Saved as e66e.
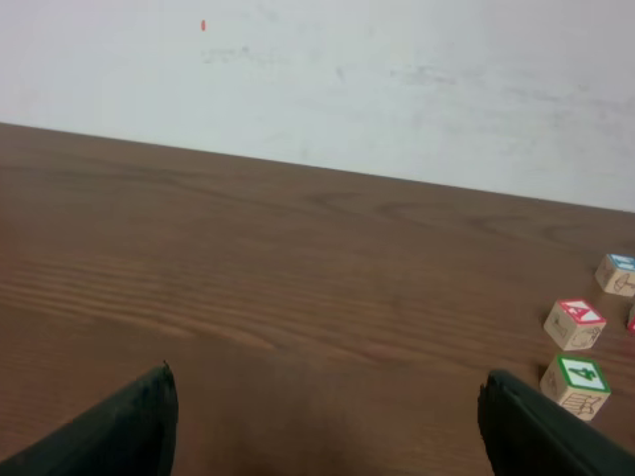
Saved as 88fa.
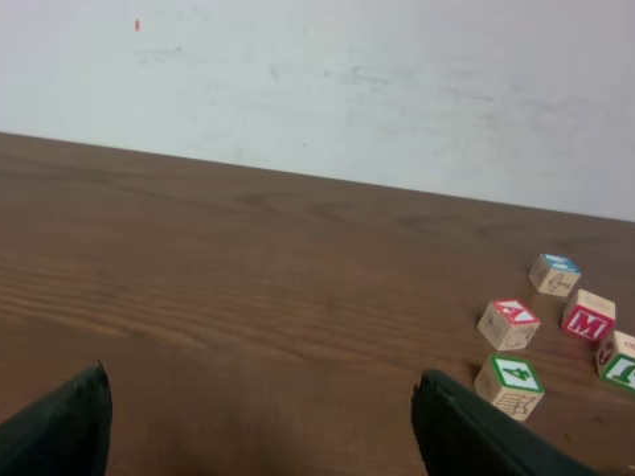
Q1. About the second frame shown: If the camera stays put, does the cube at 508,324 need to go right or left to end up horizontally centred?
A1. Left

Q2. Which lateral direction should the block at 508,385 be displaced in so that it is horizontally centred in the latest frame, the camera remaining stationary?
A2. Left

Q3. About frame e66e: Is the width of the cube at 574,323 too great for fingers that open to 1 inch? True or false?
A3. True

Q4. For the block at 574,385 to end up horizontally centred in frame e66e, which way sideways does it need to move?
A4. Left

